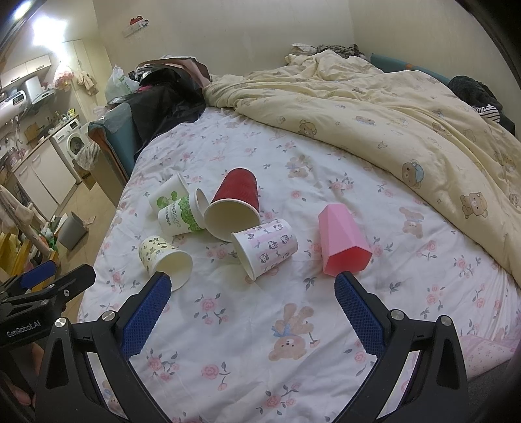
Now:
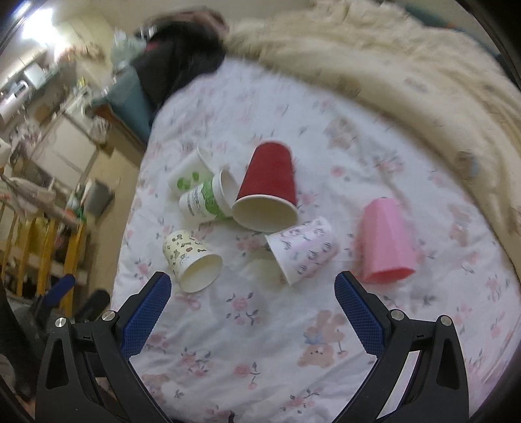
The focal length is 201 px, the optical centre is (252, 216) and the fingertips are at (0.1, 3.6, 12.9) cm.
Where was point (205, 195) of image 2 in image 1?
[182, 206]
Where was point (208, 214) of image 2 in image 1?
[182, 224]
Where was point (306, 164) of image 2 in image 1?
[269, 191]
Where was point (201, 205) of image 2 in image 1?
[178, 214]
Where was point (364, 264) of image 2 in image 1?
[323, 261]
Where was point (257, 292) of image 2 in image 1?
[224, 292]
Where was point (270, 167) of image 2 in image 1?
[238, 184]
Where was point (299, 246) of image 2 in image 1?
[260, 236]
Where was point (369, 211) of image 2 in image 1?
[323, 215]
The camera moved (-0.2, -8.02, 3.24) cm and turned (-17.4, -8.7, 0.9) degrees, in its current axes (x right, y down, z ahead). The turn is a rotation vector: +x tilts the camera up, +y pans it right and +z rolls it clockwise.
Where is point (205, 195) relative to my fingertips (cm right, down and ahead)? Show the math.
Same point in image 1: (182, 206)
Lens distortion: small
Corrected for the turn = (182, 206) rotated by (17.4, 8.7, -0.9) degrees = (211, 144)
Disparity in y = 144 - 195 = -51 px
Pixels from centre = 144 - 216 = -72 px
Depth = (focal length × move down - pixels from centre × move ahead) / disparity = (201 × (-8.02) - (-72) × 3.24) / (-51) = (-1612.02 - (-233.28)) / (-51) = -1378.74 / (-51) = 27.0 cm
Right of the camera ≈ -6.5 cm
Down from the camera ≈ -3.0 cm
From the fingertips = (right, down, depth) - fingertips = (-6.5, -3.0, 27.0) - (0.1, 3.6, 12.9) = (-6.6, -6.6, 14.1) cm
Between the fingers? no
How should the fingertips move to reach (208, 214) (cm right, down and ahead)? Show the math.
Same point in image 1: (182, 224)
Lens distortion: small
Corrected for the turn = (182, 224) rotated by (17.4, 8.7, -0.9) degrees = (213, 163)
Disparity in y = 163 - 214 = -51 px
Pixels from centre = 163 - 216 = -53 px
Depth = (focal length × move down - pixels from centre × move ahead) / disparity = (201 × (-8.02) - (-53) × 3.24) / (-51) = (-1612.02 - (-171.72)) / (-51) = -1440.3 / (-51) = 28.2 cm
Right of the camera ≈ -6.3 cm
Down from the camera ≈ -0.2 cm
From the fingertips = (right, down, depth) - fingertips = (-6.3, -0.2, 28.2) - (0.1, 3.6, 12.9) = (-6.4, -3.8, 15.3) cm
Between the fingers? no
